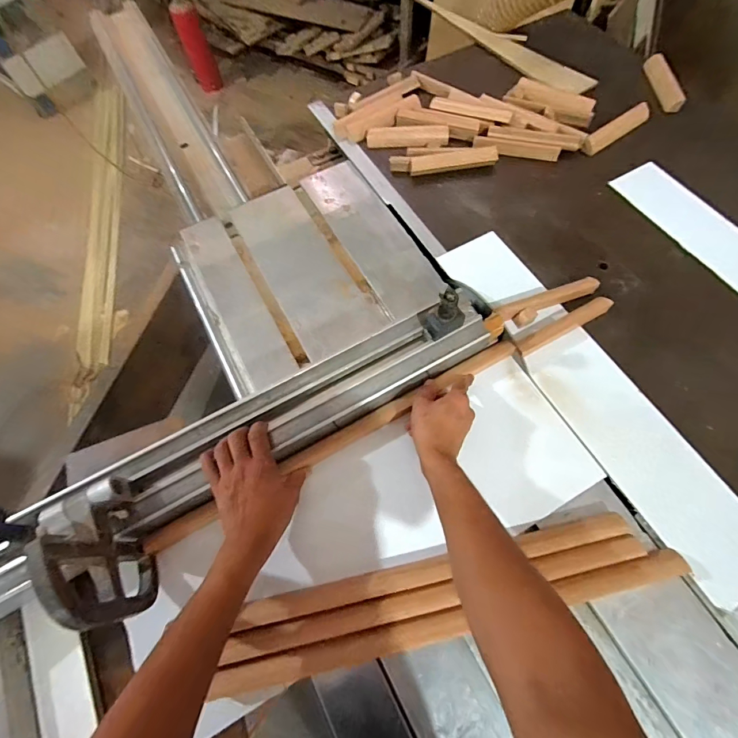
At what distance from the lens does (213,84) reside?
227.6 cm

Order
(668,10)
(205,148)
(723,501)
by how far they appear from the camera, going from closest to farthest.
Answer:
(723,501) → (205,148) → (668,10)

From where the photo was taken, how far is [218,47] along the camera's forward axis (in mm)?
2167

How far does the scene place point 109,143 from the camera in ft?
6.71

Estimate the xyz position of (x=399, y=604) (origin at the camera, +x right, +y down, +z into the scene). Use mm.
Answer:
(35, 269, 455)

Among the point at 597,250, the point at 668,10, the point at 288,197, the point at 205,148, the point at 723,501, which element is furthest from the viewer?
the point at 668,10

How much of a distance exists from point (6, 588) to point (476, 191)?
35.32 inches

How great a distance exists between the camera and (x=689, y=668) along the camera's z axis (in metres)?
0.44

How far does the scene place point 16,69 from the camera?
1949 mm

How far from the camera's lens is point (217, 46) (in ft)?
7.12

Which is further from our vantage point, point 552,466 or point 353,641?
point 552,466

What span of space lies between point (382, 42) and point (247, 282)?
1808 mm

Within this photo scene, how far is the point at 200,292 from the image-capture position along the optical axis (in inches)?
27.31

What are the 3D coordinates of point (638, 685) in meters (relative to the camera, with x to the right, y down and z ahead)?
(0.298, 0.350, 0.440)

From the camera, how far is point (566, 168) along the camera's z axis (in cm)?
76.2

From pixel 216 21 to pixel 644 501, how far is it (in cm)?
278.4

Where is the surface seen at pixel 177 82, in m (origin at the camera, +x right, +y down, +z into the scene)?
(-0.498, -0.742, 1.031)

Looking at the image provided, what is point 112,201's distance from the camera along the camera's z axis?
1.90 metres

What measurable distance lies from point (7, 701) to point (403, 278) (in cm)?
75.1

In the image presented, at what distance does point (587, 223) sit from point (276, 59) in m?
2.33

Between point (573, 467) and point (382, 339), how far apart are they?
12.01 inches

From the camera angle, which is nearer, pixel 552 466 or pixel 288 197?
pixel 552 466

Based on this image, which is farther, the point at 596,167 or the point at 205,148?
the point at 205,148
